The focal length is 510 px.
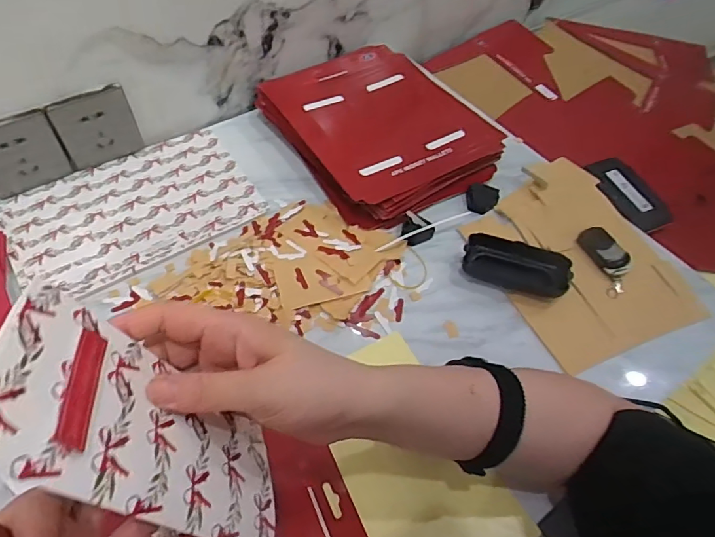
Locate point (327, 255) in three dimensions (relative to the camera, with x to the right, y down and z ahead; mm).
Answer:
(-33, -14, 547)

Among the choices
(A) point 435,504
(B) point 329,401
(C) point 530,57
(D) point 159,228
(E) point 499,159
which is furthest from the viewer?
(C) point 530,57

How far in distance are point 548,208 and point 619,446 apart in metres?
0.323

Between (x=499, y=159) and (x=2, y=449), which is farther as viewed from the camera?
(x=499, y=159)

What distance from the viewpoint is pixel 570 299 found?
0.549 m

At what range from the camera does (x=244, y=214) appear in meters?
0.589

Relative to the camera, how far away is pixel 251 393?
265 mm

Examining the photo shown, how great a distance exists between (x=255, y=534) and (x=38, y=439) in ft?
0.426

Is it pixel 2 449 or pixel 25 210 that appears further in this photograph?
pixel 25 210

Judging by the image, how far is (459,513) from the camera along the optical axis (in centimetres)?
42.0

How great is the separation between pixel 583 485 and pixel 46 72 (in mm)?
627

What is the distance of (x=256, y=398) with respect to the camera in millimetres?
265

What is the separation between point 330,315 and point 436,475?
179mm

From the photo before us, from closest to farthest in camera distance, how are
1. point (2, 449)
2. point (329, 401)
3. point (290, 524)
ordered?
point (2, 449)
point (329, 401)
point (290, 524)

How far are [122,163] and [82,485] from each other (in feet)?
1.656

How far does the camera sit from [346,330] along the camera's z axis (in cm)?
50.9

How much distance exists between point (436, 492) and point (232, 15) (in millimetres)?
570

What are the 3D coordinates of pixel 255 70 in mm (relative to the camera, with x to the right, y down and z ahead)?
(-136, -265, 679)

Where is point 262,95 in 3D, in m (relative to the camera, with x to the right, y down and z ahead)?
(-0.125, -0.228, 0.666)

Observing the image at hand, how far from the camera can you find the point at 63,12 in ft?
1.645

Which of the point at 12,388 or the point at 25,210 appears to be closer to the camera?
the point at 12,388

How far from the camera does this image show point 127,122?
60.8 cm

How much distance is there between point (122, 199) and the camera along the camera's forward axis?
1.938ft
